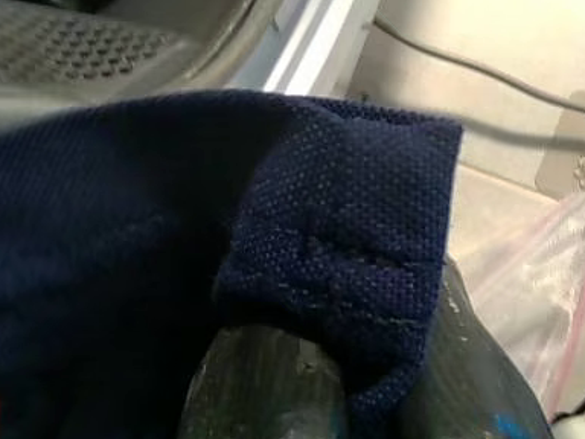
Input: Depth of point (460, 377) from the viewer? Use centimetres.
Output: 6.3 centimetres
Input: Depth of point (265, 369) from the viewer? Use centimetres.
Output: 6.2 centimetres
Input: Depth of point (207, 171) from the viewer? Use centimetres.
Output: 7.3 centimetres
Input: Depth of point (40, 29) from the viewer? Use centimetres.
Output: 25.4 centimetres
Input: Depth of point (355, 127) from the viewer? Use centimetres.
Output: 6.5 centimetres
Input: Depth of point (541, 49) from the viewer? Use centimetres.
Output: 50.1 centimetres
